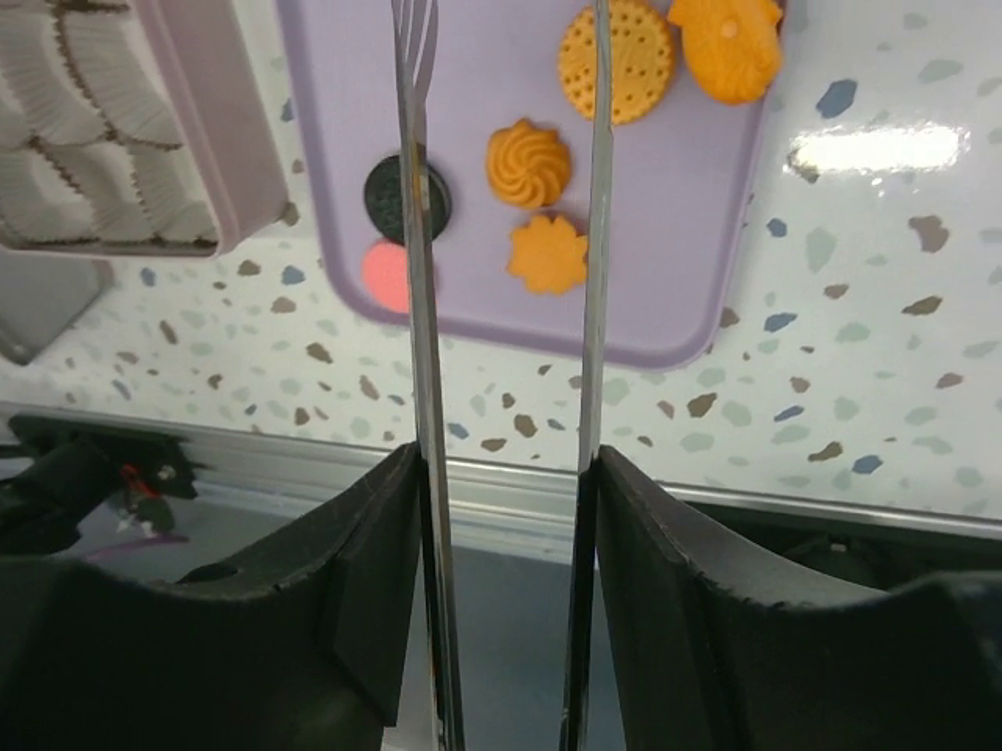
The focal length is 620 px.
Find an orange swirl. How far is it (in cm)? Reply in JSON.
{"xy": [526, 163], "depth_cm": 28.3}
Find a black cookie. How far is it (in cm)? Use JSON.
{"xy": [385, 196], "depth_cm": 31.6}
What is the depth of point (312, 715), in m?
0.07
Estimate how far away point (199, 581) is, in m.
0.06
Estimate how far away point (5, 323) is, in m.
0.50
